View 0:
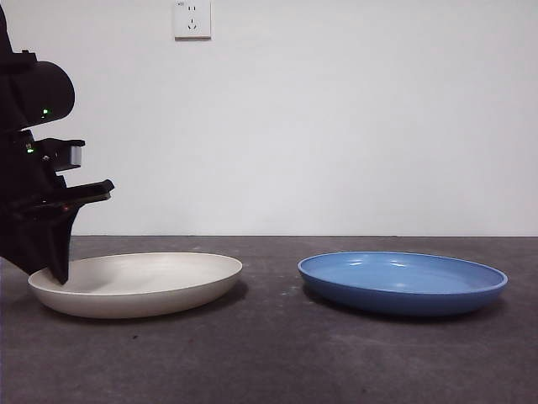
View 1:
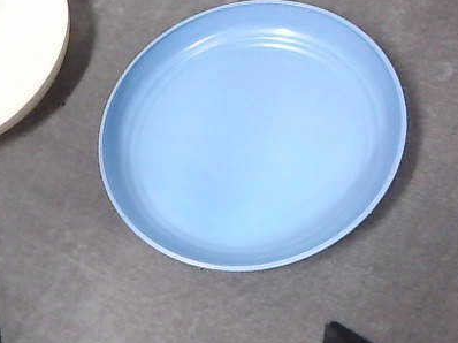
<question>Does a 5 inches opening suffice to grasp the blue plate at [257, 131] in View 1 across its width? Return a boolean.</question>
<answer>false</answer>
